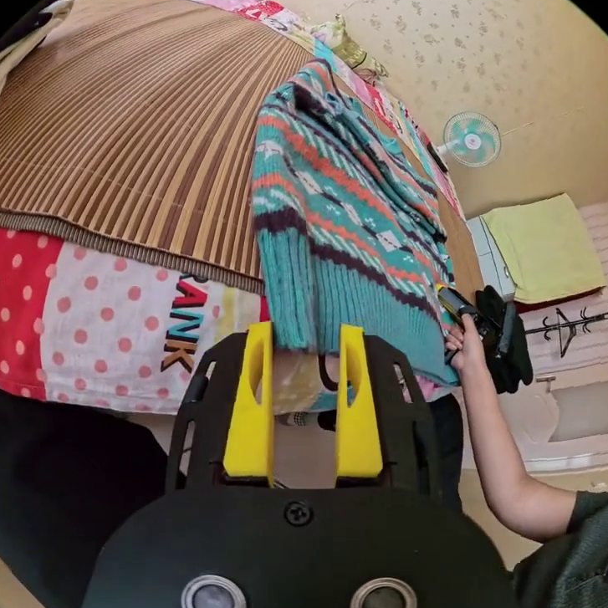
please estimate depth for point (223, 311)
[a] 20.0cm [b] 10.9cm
a
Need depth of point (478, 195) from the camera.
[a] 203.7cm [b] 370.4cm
a
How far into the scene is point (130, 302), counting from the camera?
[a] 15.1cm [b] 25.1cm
a
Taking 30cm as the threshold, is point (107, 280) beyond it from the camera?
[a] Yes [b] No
b
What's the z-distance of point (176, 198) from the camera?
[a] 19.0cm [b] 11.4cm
a
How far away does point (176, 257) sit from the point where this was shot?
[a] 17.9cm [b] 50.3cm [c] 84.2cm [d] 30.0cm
a
